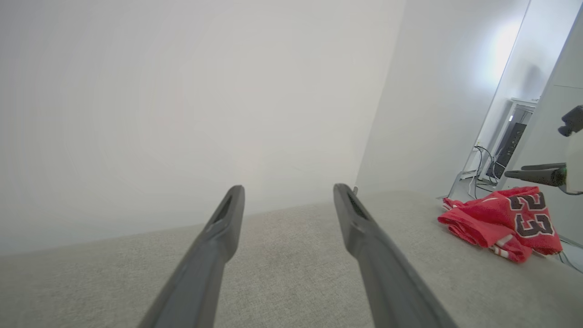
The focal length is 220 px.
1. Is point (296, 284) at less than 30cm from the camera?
Yep.
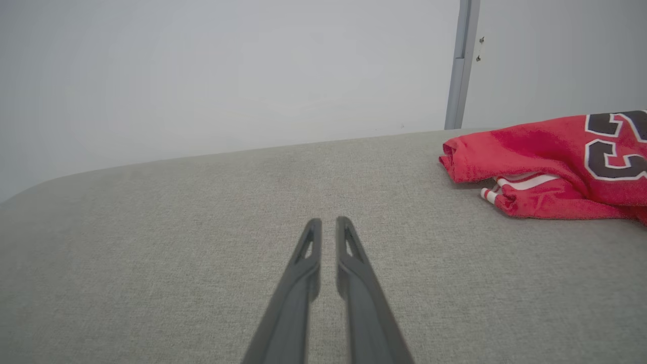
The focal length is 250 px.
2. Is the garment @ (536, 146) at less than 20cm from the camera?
Nope.
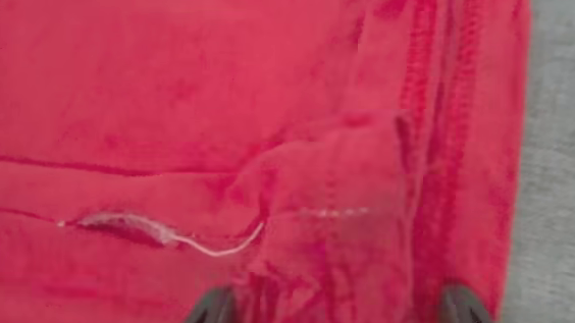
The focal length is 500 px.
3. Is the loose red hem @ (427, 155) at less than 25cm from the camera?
Yep.
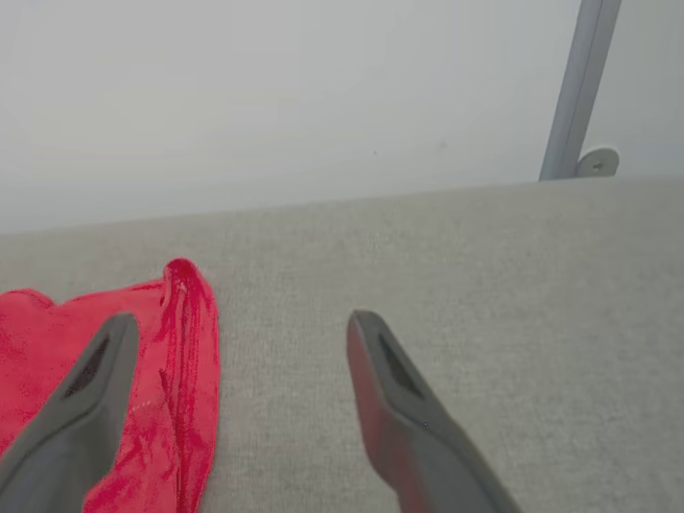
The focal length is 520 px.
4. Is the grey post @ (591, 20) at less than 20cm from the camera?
Nope.
